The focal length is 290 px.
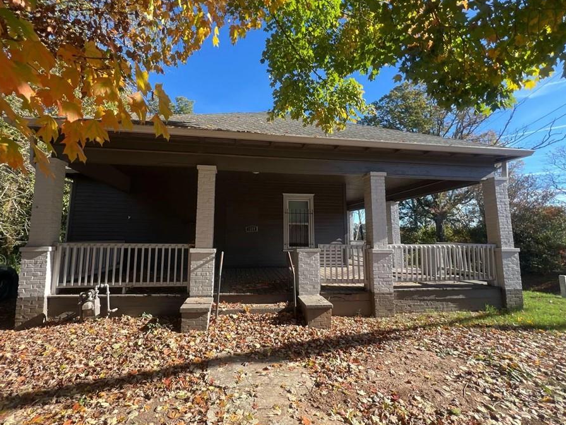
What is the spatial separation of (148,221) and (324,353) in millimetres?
7865

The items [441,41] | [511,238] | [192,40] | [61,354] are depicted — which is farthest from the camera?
[511,238]

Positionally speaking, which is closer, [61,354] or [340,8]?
[61,354]

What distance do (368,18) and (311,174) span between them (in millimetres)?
2916

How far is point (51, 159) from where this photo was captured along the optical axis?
525 centimetres

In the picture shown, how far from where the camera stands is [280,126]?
7834 millimetres

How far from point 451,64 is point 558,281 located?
543 inches

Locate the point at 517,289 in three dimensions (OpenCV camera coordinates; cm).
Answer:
(513, 169, 675)

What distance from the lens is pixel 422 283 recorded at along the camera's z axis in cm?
705

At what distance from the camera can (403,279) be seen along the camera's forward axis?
278 inches

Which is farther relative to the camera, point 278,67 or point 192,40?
point 278,67

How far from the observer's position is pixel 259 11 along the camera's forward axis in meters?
4.69

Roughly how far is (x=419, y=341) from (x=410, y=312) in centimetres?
152

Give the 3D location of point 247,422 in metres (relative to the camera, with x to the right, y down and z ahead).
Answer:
(-0.34, 1.92, 2.73)

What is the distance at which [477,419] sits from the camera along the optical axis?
2960 millimetres

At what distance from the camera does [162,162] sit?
5613mm

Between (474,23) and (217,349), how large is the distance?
16.5 ft

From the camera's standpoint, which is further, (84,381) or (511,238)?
(511,238)

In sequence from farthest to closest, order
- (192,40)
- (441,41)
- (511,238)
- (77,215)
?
1. (77,215)
2. (511,238)
3. (192,40)
4. (441,41)

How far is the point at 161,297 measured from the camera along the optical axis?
5.39m

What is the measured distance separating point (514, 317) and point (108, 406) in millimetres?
7299

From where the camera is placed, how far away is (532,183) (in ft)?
54.5

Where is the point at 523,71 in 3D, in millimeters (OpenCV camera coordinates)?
(2786, -1644, 3489)
